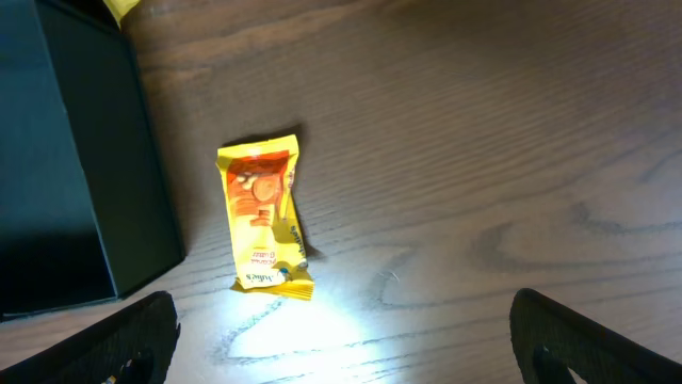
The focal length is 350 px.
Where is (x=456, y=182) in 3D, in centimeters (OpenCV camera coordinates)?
(9.1, -0.6, 26.6)

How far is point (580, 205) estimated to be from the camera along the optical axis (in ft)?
0.864

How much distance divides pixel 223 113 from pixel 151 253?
0.377 ft

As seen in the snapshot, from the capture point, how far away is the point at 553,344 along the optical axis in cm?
7.7

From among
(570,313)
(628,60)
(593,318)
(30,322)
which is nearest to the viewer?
(570,313)

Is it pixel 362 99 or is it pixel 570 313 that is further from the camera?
pixel 362 99

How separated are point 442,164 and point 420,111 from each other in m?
0.044

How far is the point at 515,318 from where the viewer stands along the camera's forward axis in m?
0.093

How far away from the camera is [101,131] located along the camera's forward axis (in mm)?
217

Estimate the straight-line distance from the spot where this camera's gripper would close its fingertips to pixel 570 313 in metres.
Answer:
0.056

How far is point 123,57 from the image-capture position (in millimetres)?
255

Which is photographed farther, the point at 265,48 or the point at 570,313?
the point at 265,48

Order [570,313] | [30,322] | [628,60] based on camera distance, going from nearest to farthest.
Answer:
1. [570,313]
2. [628,60]
3. [30,322]

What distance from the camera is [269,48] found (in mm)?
261

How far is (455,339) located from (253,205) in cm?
19.5

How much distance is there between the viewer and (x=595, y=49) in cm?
25.0

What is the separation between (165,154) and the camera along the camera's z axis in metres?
0.274

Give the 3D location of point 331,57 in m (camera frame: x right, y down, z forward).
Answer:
(-0.004, -0.100, 0.260)

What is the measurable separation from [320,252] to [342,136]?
0.094 metres

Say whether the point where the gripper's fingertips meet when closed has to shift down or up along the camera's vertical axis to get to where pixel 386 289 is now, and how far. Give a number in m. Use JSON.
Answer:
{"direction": "down", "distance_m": 0.045}

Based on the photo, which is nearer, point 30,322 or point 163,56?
point 163,56

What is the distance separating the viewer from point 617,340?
2.55 inches

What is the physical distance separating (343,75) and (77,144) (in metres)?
0.178

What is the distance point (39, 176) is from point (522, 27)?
394 millimetres

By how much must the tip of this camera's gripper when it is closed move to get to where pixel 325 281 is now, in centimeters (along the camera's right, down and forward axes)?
(-1.0, 3.8, 18.5)

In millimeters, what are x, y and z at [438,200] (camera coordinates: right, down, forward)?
(78, 7, 268)

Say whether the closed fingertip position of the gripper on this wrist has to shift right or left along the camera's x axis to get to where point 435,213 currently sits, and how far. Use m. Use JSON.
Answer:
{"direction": "right", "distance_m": 0.076}
